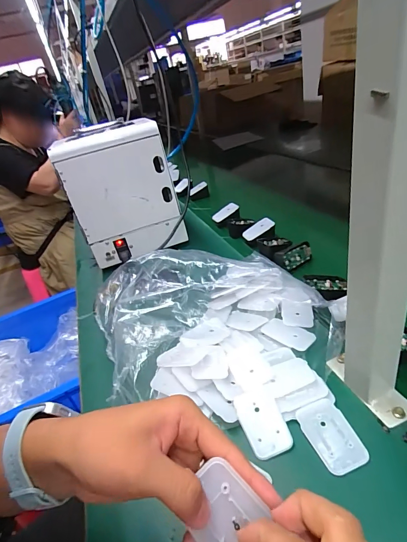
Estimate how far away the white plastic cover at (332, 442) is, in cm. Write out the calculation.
Edge pixels: (309, 404), (353, 470)
Physical size: about 8.0 cm
Size in pixels = sqrt((353 - 309)^2 + (470 - 404)^2) = 79 px
Focal length: about 330 px
Depth = focal length * physical size / size in pixels = 330 * 8.0 / 79 = 33.4 cm
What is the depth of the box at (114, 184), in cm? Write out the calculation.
Edge pixels: (96, 124), (143, 255)
Physical size: about 30.4 cm
Size in pixels = sqrt((143 - 96)^2 + (255 - 124)^2) = 139 px
Depth = focal length * physical size / size in pixels = 330 * 30.4 / 139 = 72.2 cm
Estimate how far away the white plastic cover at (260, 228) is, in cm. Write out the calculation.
Edge pixels: (244, 239), (271, 220)
Physical size: about 7.3 cm
Size in pixels = sqrt((271 - 244)^2 + (239 - 220)^2) = 33 px
Depth = focal length * physical size / size in pixels = 330 * 7.3 / 33 = 73.0 cm
